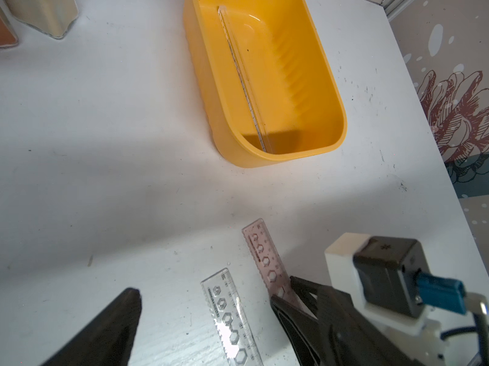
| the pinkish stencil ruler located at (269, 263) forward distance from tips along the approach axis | 11 centimetres. |
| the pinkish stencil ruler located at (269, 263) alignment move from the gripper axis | Right: 4 centimetres, then down: 10 centimetres. |
